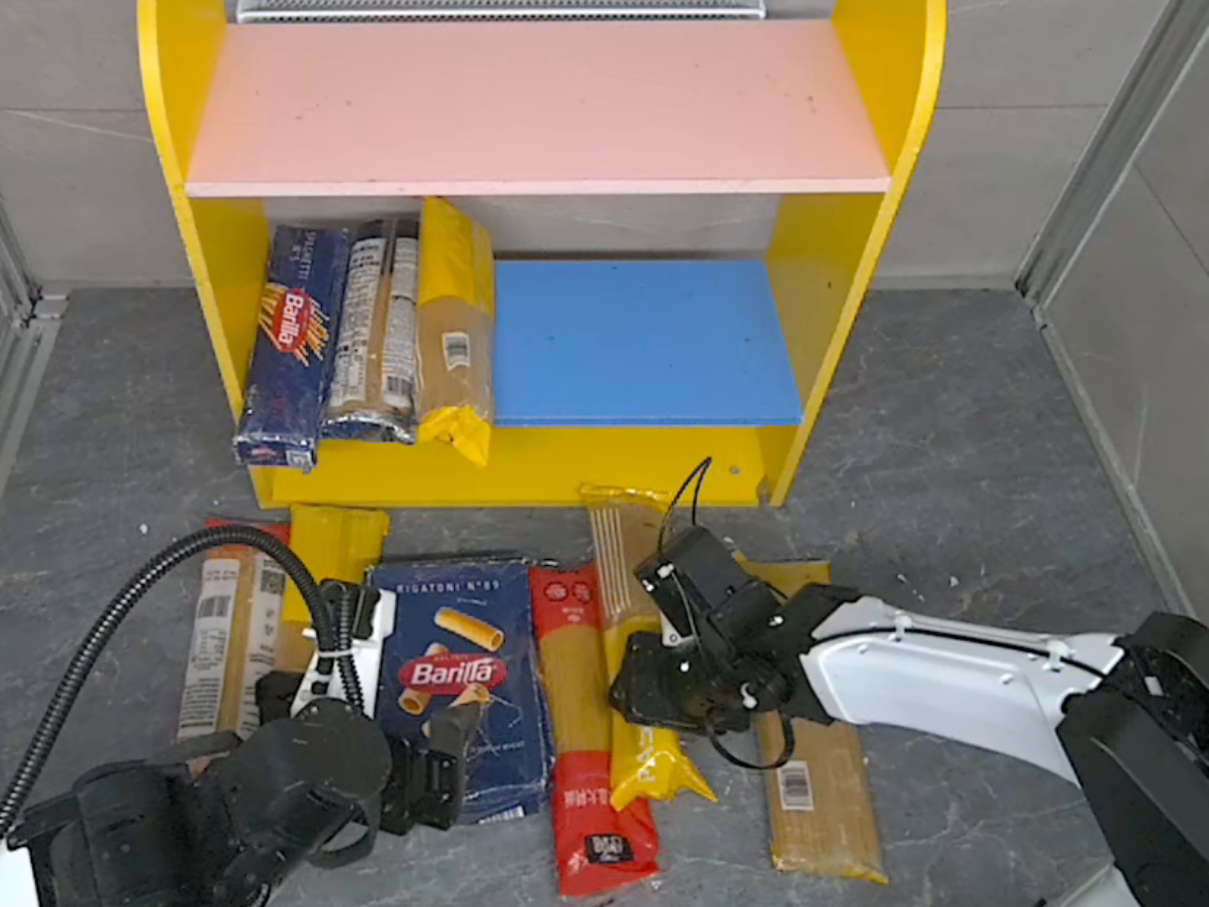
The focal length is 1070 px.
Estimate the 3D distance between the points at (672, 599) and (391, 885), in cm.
32.5
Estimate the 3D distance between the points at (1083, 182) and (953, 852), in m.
0.71
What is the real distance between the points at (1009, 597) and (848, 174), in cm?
48.5
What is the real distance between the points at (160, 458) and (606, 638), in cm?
48.5
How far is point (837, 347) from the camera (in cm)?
86.3
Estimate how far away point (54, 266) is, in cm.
123.3
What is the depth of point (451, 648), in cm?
88.8
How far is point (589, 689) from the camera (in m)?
0.89
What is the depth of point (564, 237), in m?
1.22
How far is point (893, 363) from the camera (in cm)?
116.4
